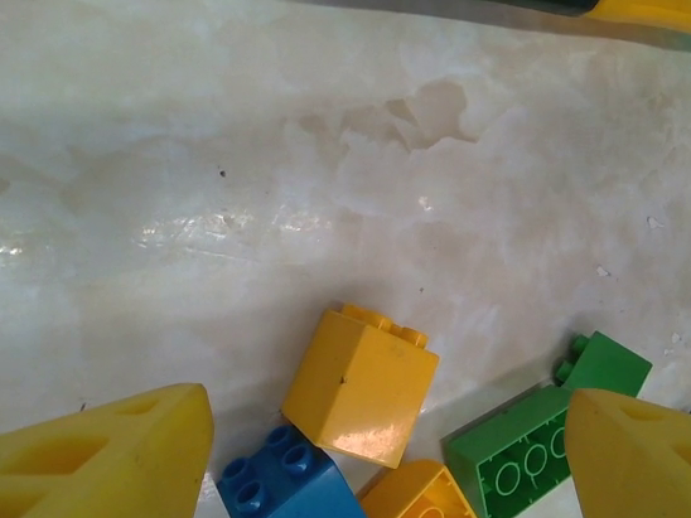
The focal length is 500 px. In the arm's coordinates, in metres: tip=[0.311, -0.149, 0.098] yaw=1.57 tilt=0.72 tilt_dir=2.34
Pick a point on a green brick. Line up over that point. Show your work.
Green brick: pixel (507, 460)
Going straight down, the gripper lands at: (252, 337)
Error right in the picture ≈ 0.098 m
Error up in the picture ≈ -0.055 m
Picture right, in the arm's axes = (cos(yaw), sin(yaw)) = (cos(1.57), sin(1.57)) = (0.001, 1.000)
Picture up, in the arm's axes = (-sin(yaw), cos(yaw)) = (-1.000, 0.001)
Move = error right · picture right + error up · picture up = 0.098 · (0.001, 1.000) + (-0.055) · (-1.000, 0.001) = (0.055, 0.098) m
Goal = tip + move = (0.311, -0.149) + (0.055, 0.098) = (0.366, -0.051) m
Distance to move = √(0.055² + 0.098²) = 0.112 m
Lined up to begin with (within 0.02 m)? 0.112 ≥ 0.02, so no
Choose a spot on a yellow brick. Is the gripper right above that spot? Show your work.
Yellow brick: pixel (358, 391)
Going straight down, the gripper lands at: (252, 337)
Error right in the picture ≈ 0.023 m
Error up in the picture ≈ -0.013 m
Picture right, in the arm's axes = (cos(yaw), sin(yaw)) = (cos(1.57), sin(1.57)) = (0.001, 1.000)
Picture up, in the arm's axes = (-sin(yaw), cos(yaw)) = (-1.000, 0.001)
Move = error right · picture right + error up · picture up = 0.023 · (0.001, 1.000) + (-0.013) · (-1.000, 0.001) = (0.013, 0.023) m
Goal = tip + move = (0.311, -0.149) + (0.013, 0.023) = (0.324, -0.126) m
Distance to move = √(0.013² + 0.023²) = 0.026 m
Lined up (within 0.02 m)? 0.026 ≥ 0.02, so no
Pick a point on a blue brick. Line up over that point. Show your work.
Blue brick: pixel (288, 485)
Going straight down, the gripper lands at: (252, 337)
Error right in the picture ≈ 0.003 m
Error up in the picture ≈ -0.039 m
Picture right, in the arm's axes = (cos(yaw), sin(yaw)) = (cos(1.57), sin(1.57)) = (0.001, 1.000)
Picture up, in the arm's axes = (-sin(yaw), cos(yaw)) = (-1.000, 0.001)
Move = error right · picture right + error up · picture up = 0.003 · (0.001, 1.000) + (-0.039) · (-1.000, 0.001) = (0.039, 0.003) m
Goal = tip + move = (0.311, -0.149) + (0.039, 0.003) = (0.350, -0.146) m
Distance to move = √(0.039² + 0.003²) = 0.039 m
Lined up to begin with (within 0.02 m)? 0.039 ≥ 0.02, so no
